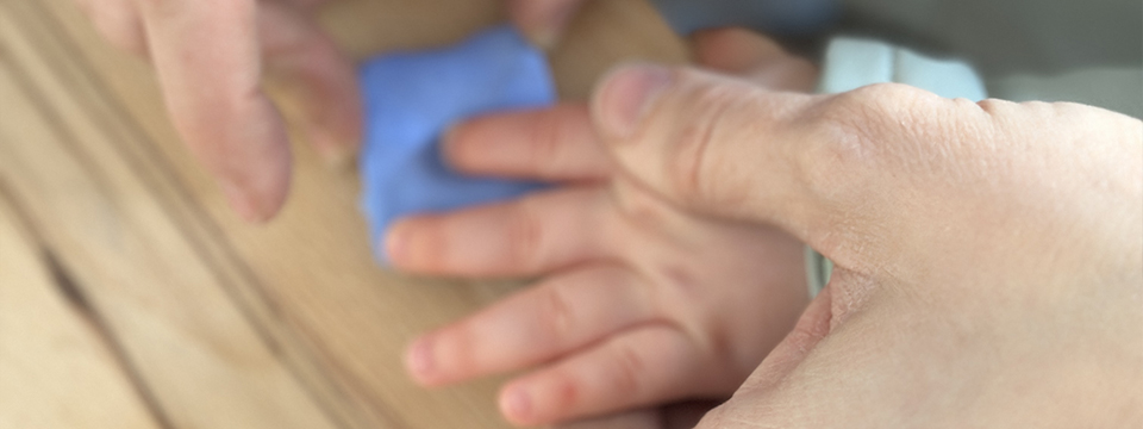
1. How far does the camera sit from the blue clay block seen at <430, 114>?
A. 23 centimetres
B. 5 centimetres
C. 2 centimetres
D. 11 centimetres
A
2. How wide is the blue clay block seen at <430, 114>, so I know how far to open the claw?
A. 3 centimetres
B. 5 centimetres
B
